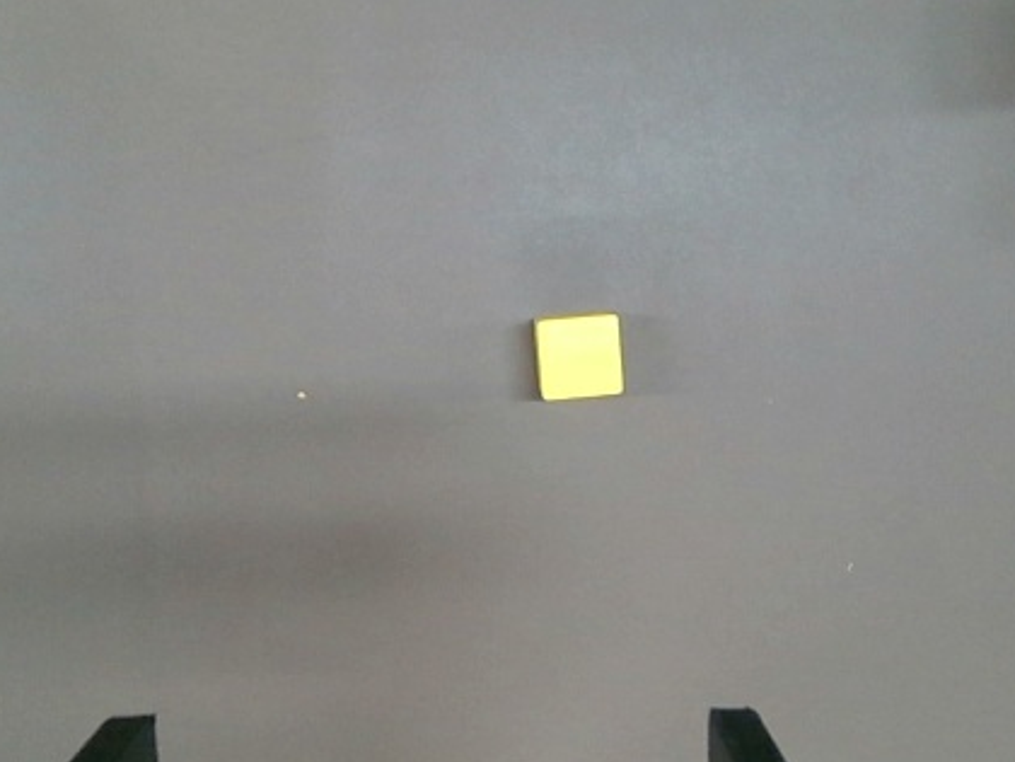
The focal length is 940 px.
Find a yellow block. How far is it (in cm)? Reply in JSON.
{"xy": [578, 347], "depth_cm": 57.8}
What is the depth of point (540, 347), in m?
0.579
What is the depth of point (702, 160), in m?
0.605
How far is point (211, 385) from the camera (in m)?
0.624
